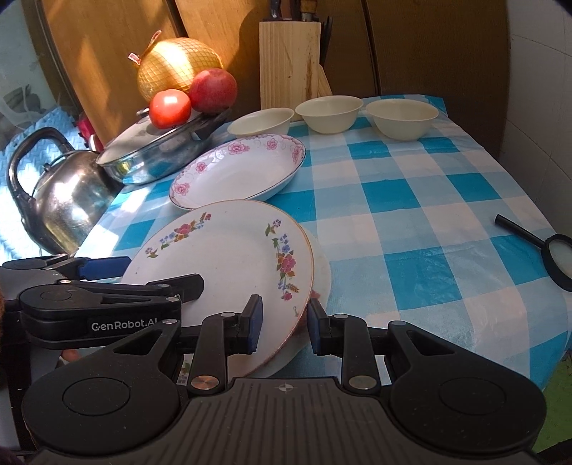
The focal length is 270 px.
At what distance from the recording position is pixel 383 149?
34.0cm

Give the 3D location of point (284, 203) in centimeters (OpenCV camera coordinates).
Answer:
(-0.1, -4.4, 29.9)

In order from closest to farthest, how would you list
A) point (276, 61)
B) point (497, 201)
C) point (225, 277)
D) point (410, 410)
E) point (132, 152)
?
point (410, 410) → point (225, 277) → point (497, 201) → point (132, 152) → point (276, 61)

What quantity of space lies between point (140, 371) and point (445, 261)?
0.730ft

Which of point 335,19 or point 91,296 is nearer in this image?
point 91,296

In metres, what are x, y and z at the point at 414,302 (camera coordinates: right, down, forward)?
(0.096, 0.045, 0.179)

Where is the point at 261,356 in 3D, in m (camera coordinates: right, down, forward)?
(-0.012, 0.057, 0.125)

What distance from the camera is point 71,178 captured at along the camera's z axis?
38.3cm

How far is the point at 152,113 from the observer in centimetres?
33.6

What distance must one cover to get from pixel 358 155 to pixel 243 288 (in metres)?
0.261

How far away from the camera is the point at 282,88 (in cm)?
44.1

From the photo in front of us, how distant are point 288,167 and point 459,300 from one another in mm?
247

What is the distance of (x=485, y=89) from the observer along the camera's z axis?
0.429 m

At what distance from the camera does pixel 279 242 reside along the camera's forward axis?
173 mm

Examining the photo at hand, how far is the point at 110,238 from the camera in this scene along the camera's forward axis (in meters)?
0.344

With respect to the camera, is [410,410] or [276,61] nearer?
[410,410]

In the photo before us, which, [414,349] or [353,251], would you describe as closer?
[414,349]

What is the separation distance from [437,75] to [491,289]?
1.712 feet

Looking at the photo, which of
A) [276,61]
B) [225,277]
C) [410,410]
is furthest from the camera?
[276,61]

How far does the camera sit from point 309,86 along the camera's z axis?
1.428 ft

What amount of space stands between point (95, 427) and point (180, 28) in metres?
0.650

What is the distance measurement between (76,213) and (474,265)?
604 millimetres

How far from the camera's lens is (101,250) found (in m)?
0.327
